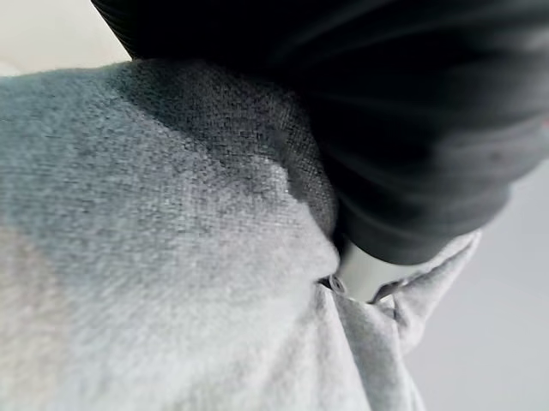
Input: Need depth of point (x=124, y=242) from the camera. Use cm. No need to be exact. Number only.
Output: 6
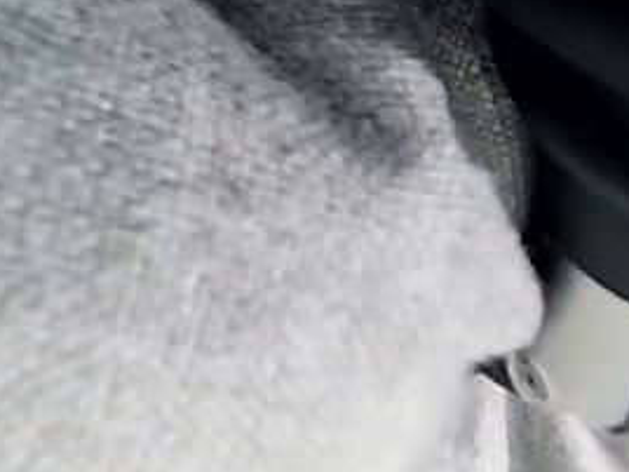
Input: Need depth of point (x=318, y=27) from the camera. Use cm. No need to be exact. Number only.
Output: 6
